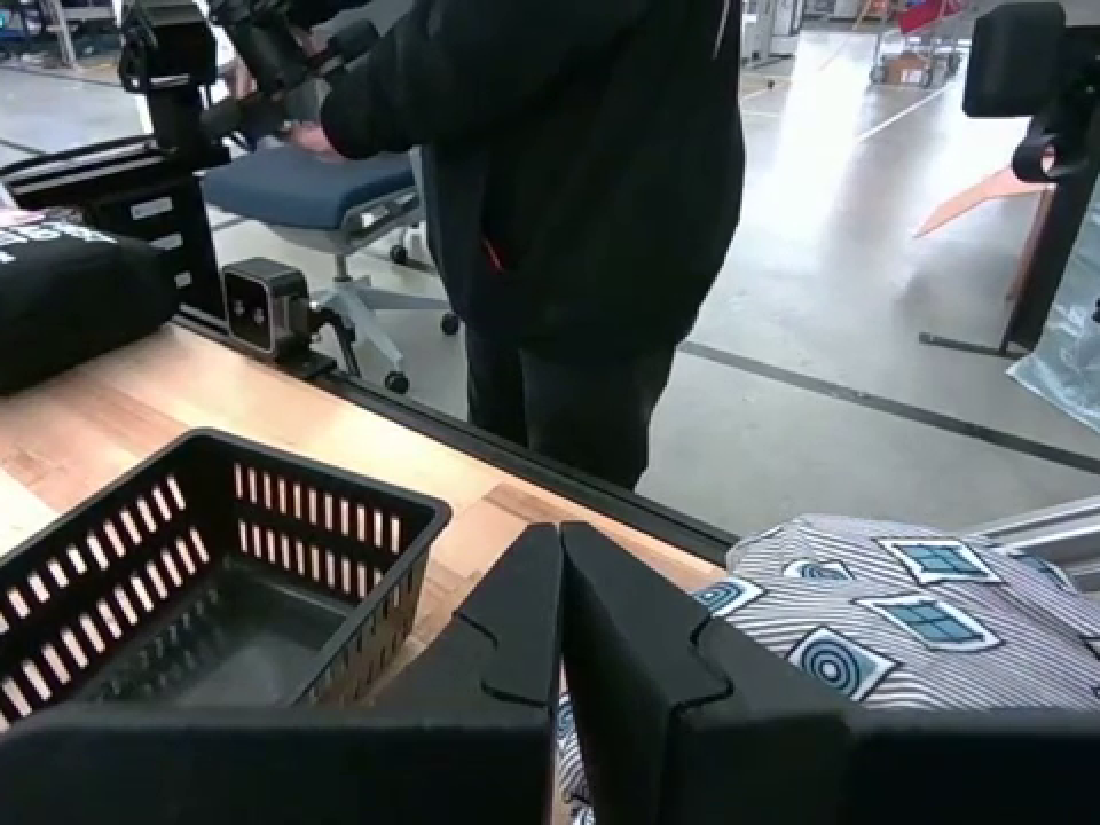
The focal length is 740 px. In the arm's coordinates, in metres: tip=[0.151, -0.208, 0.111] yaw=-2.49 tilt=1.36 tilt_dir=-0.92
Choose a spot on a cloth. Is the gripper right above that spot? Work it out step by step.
Cloth: at (910, 631)
Going straight down, the gripper lands: below the image
Gap right in the image ≈ 0.086 m
Gap up in the image ≈ 0.035 m
Image right, in the arm's axes = (cos(yaw), sin(yaw)) = (cos(-2.49), sin(-2.49)) = (-0.795, -0.606)
Image up, in the arm's axes = (-sin(yaw), cos(yaw)) = (0.606, -0.795)
Move = gap right × image right + gap up × image up = 0.086 × (-0.795, -0.606) + 0.035 × (0.606, -0.795) = (-0.047, -0.080) m
Goal = tip + move = (0.151, -0.208) + (-0.047, -0.080) = (0.104, -0.288) m
Length of the move = √((-0.047)² + (-0.080)²) = 0.093 m
Lined up (within 0.02 m)? 0.093 ≥ 0.02, so no
